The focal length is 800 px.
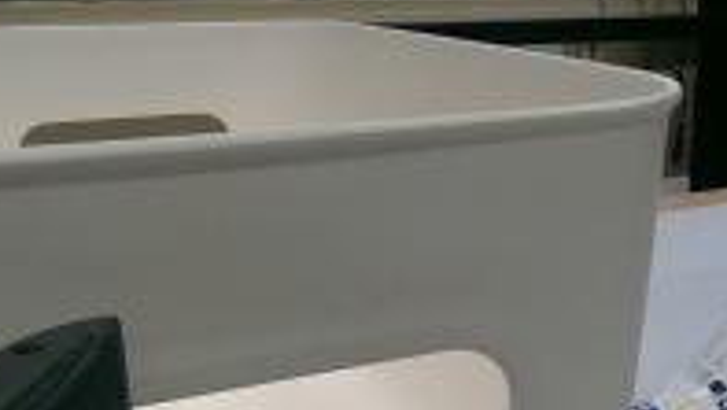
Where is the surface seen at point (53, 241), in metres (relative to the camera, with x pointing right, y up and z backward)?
(-0.039, -0.005, -0.105)

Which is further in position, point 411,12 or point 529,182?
point 411,12

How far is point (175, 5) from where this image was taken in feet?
4.782

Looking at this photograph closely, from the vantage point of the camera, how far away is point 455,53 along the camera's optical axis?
0.245m

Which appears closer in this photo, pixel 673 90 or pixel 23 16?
pixel 673 90

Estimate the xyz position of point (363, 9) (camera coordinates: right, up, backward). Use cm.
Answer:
(0.4, 34.7, -149.0)

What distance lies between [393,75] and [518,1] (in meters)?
1.345

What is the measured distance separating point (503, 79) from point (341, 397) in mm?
154

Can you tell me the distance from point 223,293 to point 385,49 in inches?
7.68

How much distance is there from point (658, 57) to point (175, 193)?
165.2cm

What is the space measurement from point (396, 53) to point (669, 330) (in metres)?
0.210

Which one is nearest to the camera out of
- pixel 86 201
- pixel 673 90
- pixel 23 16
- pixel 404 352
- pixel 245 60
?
pixel 86 201

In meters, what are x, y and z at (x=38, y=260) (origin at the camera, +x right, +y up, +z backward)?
(-0.041, -0.007, -0.105)

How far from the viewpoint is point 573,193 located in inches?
5.14

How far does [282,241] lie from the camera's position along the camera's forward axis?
0.114 meters

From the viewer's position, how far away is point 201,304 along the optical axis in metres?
0.113

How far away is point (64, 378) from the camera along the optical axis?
0.254ft

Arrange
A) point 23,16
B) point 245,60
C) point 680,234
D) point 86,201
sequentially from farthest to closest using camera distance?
point 23,16 → point 680,234 → point 245,60 → point 86,201

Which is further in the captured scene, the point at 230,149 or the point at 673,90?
the point at 673,90

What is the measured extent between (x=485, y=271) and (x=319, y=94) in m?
0.236

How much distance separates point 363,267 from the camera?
0.120m

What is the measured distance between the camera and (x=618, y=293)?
143mm

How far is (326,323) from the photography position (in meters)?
0.120
